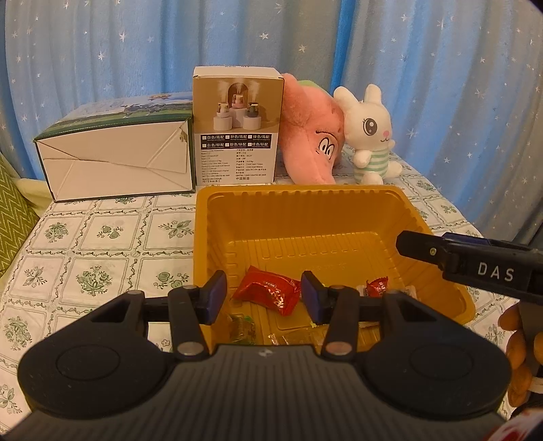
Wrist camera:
What horizontal direction, left or right, takes the white bunny plush to the box at 236,112 in this picture?

left

What horizontal direction, left or right, takes the box at 236,112 to the ribbed yellow plastic tray at 334,231 in this picture?

right

If the white bunny plush is the reference, is the red foil packet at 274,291 closer to the camera or farther away?

closer

From the camera's view, compared with the red foil packet, is the white bunny plush right or left?

right

